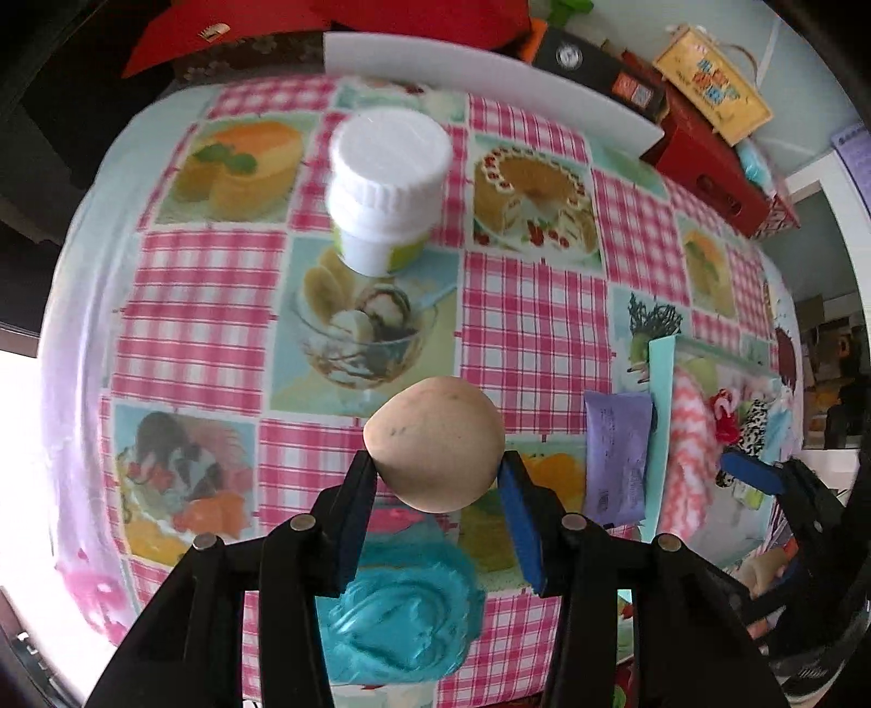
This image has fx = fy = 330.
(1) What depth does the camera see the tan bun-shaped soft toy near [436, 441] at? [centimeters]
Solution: 10.2
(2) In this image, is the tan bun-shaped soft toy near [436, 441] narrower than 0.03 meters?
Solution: no
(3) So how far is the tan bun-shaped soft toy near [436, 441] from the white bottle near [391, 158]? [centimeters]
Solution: 10.6
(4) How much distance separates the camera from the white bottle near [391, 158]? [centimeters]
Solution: 11.0
